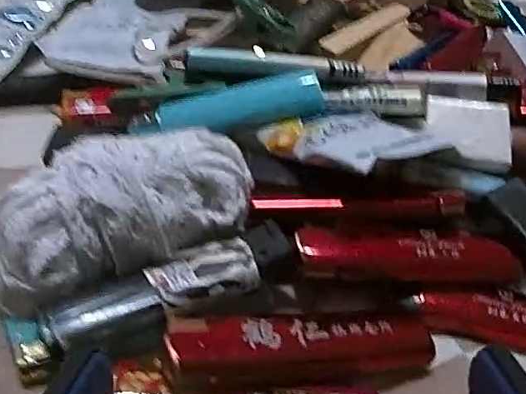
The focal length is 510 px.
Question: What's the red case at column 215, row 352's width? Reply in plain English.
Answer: My estimate is 0.7 in.

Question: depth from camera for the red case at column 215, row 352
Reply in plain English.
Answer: Estimated at 5.0 in.

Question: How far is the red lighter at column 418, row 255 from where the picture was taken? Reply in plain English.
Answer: Roughly 6.4 in.

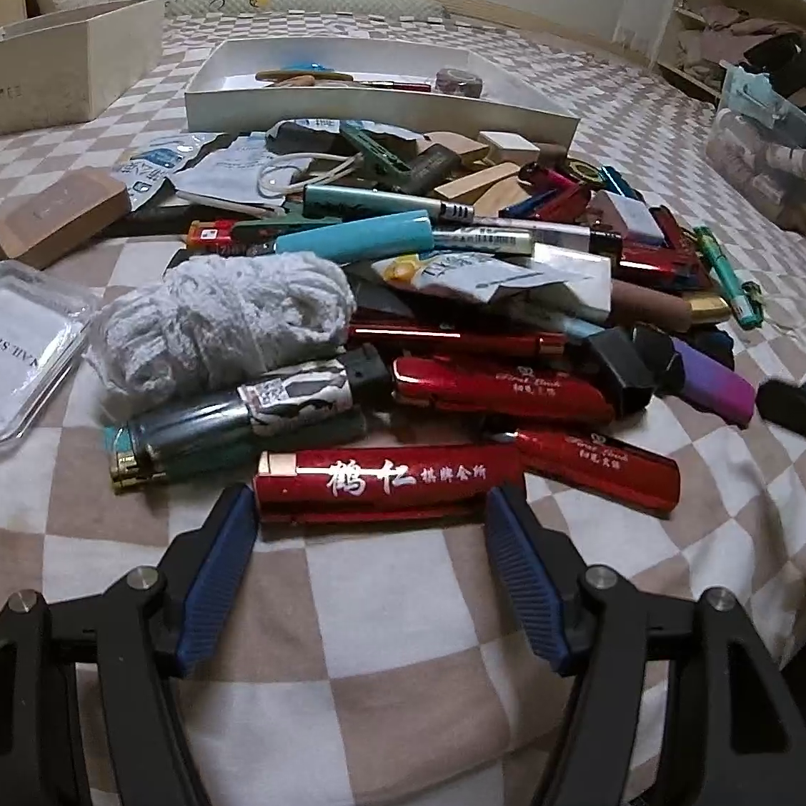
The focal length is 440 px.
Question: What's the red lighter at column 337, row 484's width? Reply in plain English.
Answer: My estimate is 0.8 in.

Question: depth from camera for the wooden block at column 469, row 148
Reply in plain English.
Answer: Estimated at 10.4 in.

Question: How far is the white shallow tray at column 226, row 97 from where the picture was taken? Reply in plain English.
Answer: Roughly 9.5 in.

